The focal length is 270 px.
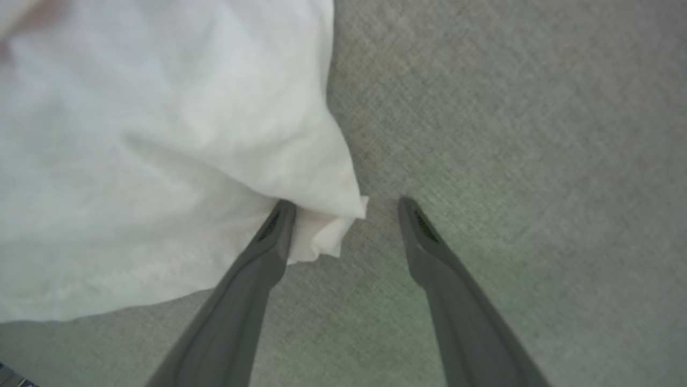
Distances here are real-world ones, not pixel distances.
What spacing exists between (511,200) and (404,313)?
0.209 ft

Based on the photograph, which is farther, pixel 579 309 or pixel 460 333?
pixel 579 309

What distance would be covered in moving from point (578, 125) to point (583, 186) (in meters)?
0.025

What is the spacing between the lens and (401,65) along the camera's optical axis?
0.277ft

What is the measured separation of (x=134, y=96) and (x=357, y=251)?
93mm

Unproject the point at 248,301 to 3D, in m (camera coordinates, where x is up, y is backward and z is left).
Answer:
(-0.028, -0.067, 0.024)

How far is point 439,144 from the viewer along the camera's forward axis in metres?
0.092

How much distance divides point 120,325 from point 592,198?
8.23 inches

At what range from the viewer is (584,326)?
123mm

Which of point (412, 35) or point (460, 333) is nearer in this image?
point (460, 333)

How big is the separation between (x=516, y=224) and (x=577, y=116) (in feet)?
0.148

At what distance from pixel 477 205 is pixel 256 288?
0.083 m

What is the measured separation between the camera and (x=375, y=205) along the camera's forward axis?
9.7 cm

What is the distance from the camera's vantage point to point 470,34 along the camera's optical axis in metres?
0.083

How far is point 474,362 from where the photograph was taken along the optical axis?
0.185 ft

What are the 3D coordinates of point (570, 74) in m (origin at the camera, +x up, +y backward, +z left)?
(0.041, -0.089, -0.081)

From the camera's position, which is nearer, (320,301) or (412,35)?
(412,35)

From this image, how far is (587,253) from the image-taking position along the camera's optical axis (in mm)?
111

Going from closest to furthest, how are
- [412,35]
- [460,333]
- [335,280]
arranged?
1. [460,333]
2. [412,35]
3. [335,280]

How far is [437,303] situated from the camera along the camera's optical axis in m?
0.073

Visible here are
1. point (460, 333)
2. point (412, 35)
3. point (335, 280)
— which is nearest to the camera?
point (460, 333)

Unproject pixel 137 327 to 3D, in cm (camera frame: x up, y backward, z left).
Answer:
(-6.0, -11.3, 9.1)

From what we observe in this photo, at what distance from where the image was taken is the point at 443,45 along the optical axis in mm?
84
